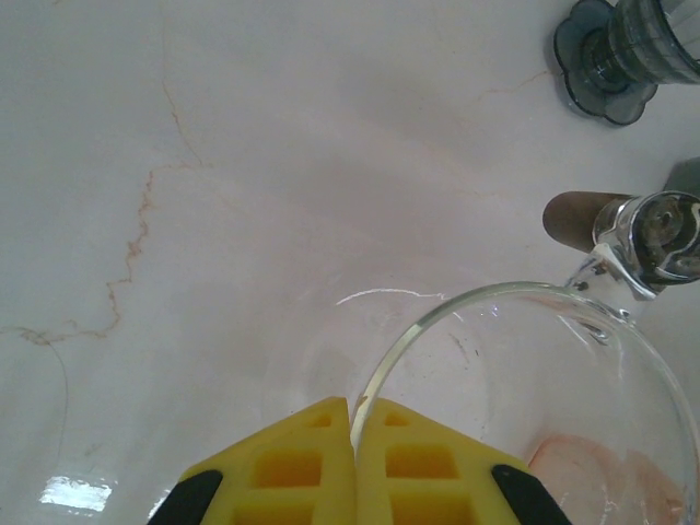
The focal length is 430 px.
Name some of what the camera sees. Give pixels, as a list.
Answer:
- clear glass jug (482, 292)

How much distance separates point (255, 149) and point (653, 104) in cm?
31.6

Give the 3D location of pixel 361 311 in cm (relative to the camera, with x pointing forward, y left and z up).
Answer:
(24.6, -0.6, -2.8)

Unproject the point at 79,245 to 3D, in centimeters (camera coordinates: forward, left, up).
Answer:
(20.6, 13.1, 0.8)

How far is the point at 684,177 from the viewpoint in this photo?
0.34m

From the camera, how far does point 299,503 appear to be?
5.9 cm

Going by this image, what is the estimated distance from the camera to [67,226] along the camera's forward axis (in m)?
0.20

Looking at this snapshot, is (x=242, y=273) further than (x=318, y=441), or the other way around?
(x=242, y=273)

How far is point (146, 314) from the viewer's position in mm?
212

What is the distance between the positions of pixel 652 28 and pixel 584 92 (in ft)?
0.21

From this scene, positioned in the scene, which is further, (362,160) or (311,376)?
(362,160)

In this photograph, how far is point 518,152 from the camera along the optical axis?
0.957 feet

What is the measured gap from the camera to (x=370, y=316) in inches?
9.75

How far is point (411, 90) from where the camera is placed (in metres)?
0.27

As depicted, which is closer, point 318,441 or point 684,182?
point 318,441

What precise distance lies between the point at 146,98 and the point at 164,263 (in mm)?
86

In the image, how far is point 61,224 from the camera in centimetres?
20.4

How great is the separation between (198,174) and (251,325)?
0.08 metres
